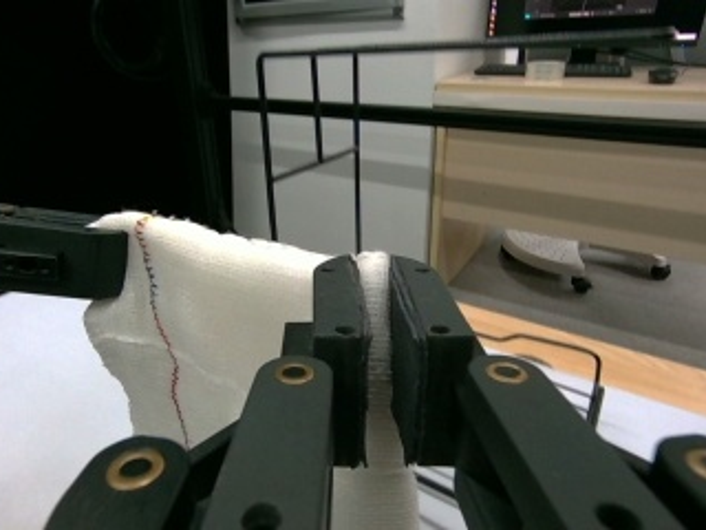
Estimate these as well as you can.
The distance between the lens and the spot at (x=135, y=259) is 15.5 centimetres.
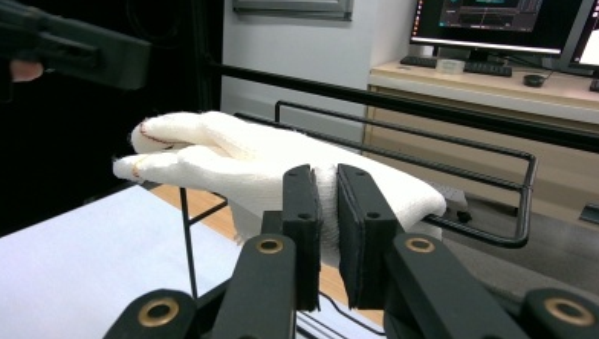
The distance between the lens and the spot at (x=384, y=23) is 132.1 centimetres.
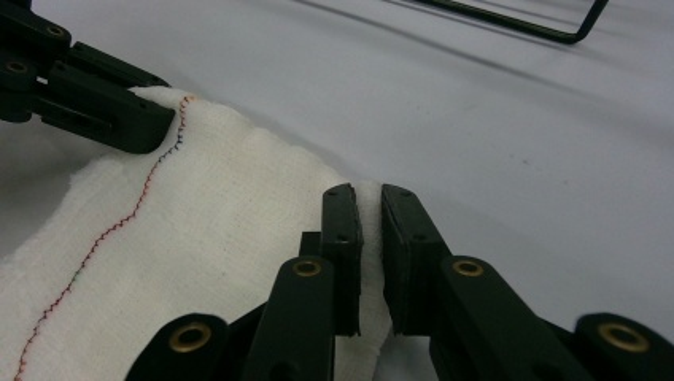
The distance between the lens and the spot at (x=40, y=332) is 9.4 centimetres.
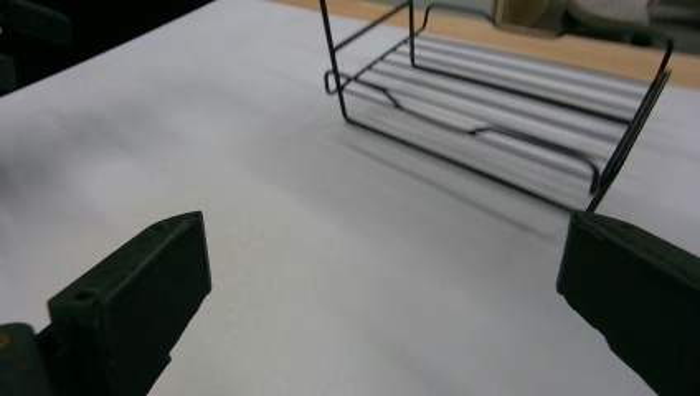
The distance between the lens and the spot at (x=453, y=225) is 22.7 centimetres.
